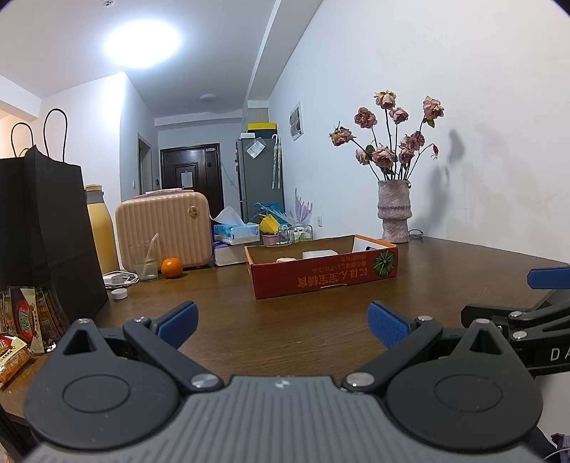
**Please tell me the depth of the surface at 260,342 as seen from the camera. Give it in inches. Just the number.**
13.5

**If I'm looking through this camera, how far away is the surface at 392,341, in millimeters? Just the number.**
108

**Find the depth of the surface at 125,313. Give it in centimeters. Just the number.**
44.9

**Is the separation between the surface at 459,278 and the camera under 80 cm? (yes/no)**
Yes

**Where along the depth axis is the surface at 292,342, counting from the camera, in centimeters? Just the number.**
33.9

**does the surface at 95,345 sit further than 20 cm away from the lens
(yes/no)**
No

